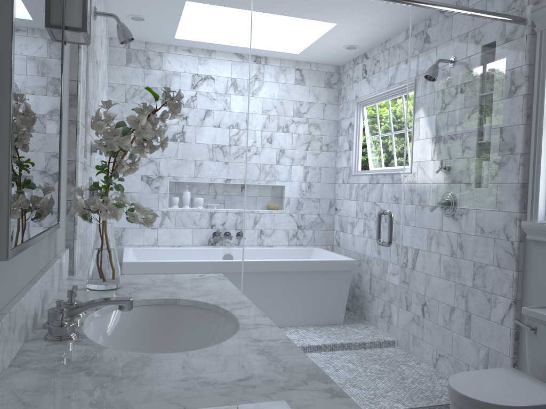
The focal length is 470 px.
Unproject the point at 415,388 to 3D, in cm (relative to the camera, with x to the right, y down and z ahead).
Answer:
(136, 176, 452)

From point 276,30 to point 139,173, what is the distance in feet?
9.80

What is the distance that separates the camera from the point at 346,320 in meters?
5.48

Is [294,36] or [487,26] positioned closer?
[487,26]

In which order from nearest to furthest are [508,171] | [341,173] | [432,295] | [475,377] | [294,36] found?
[475,377] < [432,295] < [508,171] < [341,173] < [294,36]

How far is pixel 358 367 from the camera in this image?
4571 mm

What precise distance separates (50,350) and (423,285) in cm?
465

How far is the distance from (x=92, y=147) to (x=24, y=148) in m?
4.29

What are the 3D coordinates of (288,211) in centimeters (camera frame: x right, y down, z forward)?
(20, 9, 629)

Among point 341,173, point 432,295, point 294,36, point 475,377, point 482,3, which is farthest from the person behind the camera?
point 294,36

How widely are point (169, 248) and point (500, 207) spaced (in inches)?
154

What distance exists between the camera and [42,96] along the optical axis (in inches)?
46.7

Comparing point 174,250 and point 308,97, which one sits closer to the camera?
point 174,250

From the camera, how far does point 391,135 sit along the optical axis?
6.37m

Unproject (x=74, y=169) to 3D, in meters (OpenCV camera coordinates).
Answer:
(-0.81, -0.14, 1.93)

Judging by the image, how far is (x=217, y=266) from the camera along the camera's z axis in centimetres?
517

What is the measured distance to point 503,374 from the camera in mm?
2113

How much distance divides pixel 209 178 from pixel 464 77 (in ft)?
11.6

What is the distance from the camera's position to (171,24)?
662cm

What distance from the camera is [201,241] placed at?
6.00 meters

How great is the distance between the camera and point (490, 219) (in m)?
5.20

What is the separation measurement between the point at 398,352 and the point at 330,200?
2.26 m
